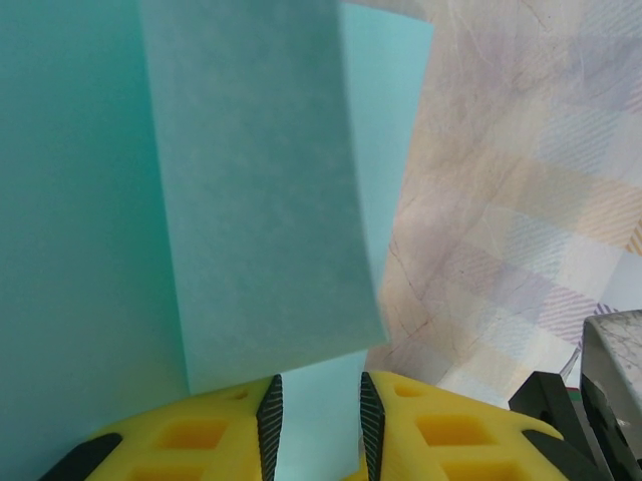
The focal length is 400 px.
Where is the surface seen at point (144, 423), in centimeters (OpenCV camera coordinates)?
(-2.8, 3.0, 6.5)

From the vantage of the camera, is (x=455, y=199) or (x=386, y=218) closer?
(x=386, y=218)

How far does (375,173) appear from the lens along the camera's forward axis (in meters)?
0.087

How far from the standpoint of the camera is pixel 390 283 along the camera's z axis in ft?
0.368

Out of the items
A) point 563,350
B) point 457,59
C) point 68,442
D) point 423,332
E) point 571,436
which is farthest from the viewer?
point 563,350

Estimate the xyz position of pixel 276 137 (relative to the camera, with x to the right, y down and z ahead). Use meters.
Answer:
(-0.006, -0.017, 0.064)

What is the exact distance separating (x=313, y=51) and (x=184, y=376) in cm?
6.1

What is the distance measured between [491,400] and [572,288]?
129mm

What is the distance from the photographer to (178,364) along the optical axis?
0.071 meters

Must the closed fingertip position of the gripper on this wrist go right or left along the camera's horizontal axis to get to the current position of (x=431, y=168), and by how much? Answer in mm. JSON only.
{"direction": "right", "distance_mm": 30}

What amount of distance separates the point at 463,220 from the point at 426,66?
0.060m

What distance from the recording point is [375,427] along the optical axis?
0.251ft

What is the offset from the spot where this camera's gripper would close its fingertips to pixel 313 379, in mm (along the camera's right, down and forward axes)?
(-1, 1, 9)

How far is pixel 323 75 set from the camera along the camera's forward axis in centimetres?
6.5

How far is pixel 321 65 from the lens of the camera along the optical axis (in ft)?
0.209

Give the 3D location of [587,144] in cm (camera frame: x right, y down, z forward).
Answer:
(13.5, -4.8, 19.4)

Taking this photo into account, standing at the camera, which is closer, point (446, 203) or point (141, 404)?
point (141, 404)

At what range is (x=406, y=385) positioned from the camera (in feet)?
0.260

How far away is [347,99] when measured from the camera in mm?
70

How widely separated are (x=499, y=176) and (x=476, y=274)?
42 mm

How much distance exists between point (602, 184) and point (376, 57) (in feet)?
0.830

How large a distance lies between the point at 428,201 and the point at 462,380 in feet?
0.456

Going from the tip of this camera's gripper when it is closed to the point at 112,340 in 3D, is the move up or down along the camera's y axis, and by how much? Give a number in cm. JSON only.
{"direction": "up", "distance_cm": 2.0}

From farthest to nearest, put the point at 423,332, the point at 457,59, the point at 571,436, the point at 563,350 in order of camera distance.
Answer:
the point at 563,350 > the point at 423,332 > the point at 571,436 > the point at 457,59

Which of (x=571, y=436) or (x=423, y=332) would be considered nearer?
(x=571, y=436)

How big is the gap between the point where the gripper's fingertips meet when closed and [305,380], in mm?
8

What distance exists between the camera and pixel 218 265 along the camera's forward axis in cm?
6.7
